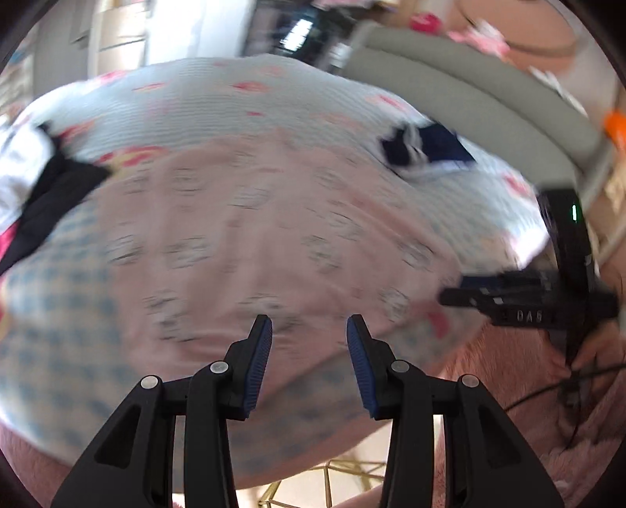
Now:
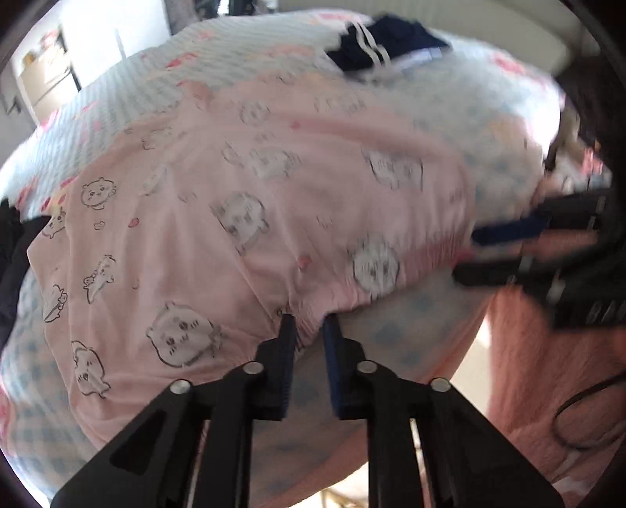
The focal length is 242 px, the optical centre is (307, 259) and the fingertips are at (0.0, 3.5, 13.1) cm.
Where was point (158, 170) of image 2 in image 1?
[249, 190]
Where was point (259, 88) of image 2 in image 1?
[332, 159]
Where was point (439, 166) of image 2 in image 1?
[441, 259]
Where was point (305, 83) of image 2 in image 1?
[366, 168]
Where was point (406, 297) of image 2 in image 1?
[402, 334]
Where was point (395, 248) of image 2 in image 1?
[408, 298]
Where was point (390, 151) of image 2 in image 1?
[415, 241]
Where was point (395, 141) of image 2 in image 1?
[420, 235]
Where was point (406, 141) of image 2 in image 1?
[424, 236]
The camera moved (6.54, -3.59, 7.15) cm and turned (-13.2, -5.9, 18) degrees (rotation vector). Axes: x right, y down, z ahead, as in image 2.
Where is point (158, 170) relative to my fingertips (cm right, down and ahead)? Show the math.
Same point in image 1: (249, 190)
Lens distortion: too large to triangulate
Estimated depth ≈ 18.3 cm
Right of the camera ≈ -13.9 cm
Down from the camera ≈ -8.3 cm
Offset = (right, down, depth) - fingertips = (-13.9, -8.3, 18.3) - (0.0, 3.5, 13.1) = (-13.9, -11.8, 5.2) cm
Between the fingers? no
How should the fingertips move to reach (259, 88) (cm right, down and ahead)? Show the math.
Same point in image 1: (332, 159)
Lens distortion: too large to triangulate
Estimated depth ≈ 22.0 cm
Right of the camera ≈ -5.5 cm
Down from the camera ≈ -19.5 cm
Offset = (right, down, depth) - fingertips = (-5.5, -19.5, 22.0) - (0.0, 3.5, 13.1) = (-5.5, -23.0, 8.9) cm
Between the fingers? no
